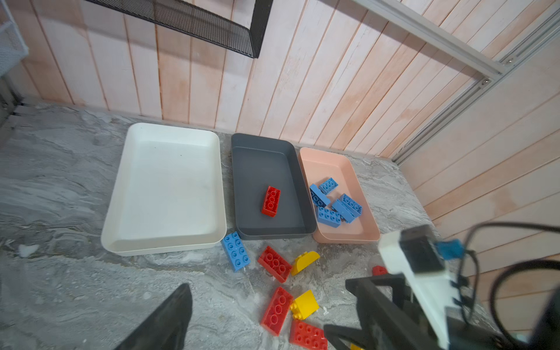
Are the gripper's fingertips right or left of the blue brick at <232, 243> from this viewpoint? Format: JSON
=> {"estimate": "right"}
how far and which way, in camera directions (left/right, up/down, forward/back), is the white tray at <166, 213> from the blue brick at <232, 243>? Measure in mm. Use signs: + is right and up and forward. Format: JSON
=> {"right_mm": -130, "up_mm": 53, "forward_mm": 7}
